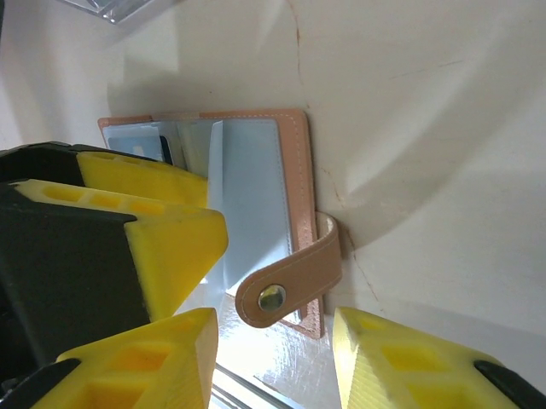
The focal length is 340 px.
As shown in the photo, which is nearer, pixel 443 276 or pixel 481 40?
pixel 481 40

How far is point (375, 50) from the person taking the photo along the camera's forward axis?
3.75 inches

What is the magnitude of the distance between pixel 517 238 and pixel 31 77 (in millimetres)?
347

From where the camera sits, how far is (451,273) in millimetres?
105

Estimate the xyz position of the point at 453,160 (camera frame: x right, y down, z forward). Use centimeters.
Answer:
(5.1, -1.2, 9.3)

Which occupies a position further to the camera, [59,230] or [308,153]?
[308,153]

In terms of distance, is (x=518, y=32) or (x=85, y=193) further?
(x=85, y=193)

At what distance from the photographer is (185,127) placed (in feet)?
0.534

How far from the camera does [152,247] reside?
0.304 ft

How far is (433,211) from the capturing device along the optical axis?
102 mm

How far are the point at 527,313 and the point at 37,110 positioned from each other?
0.372 metres

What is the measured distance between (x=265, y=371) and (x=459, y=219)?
16.1cm

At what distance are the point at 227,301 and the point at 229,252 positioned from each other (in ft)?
0.145

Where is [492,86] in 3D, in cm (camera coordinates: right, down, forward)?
(5.4, -2.9, 8.1)

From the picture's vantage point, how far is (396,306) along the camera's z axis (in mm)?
124

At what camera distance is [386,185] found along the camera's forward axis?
10.8 cm

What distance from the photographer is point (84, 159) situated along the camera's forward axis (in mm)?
147

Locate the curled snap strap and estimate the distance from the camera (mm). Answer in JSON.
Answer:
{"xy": [290, 281], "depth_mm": 108}
